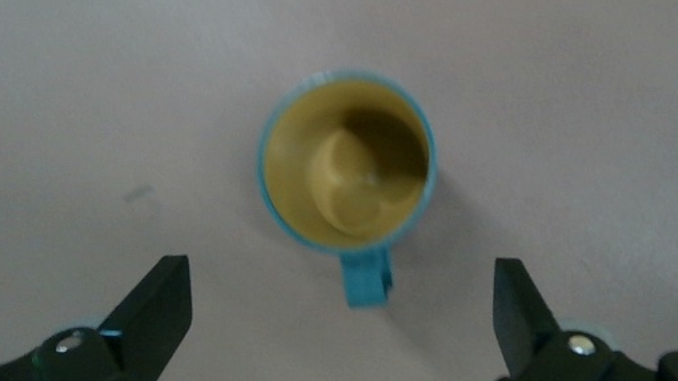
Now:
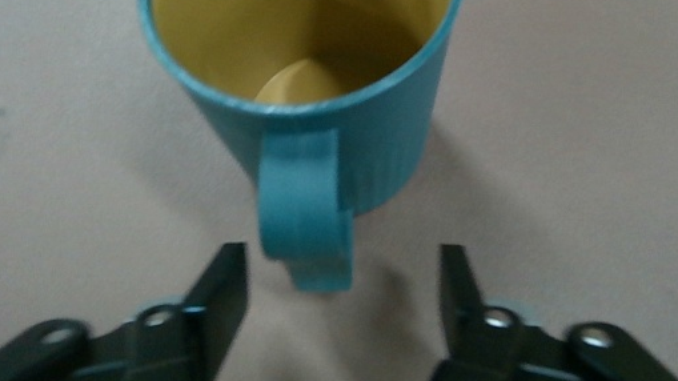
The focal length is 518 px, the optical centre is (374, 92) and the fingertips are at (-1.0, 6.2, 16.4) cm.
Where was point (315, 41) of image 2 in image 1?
[347, 122]
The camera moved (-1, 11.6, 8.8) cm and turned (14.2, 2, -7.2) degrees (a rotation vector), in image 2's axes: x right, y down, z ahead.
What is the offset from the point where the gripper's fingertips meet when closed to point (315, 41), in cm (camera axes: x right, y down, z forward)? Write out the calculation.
In image 1: (347, 122)
Lens distortion: small
Corrected for the turn = (347, 122) rotated by (-14.2, -2, 7.2) degrees = (315, 250)
Parallax in y = 250 - 41 = 209 px
Pixels from centre = 250 - 92 = 158 px
Depth = (focal length * move down - pixels from centre * move ahead) / parallax = (518 * 11.6 - 158 * 8.8) / 209 = (6008.8 - 1390.4) / 209 = 4618.4 / 209 = 22.1 cm
Right of the camera = (x - centre x) * depth / focal length = (315 - 374) * 22.1 / 518 = -2.5 cm
Down from the camera = (y - centre y) * depth / focal length = (41 - 92) * 22.1 / 518 = -2.2 cm
From the fingertips = (right, down, depth) - fingertips = (-2.5, -2.2, 22.1) - (-1.0, 6.2, 16.4) = (-1.5, -8.4, 5.7) cm
Would closing now pinch that exact spot? no
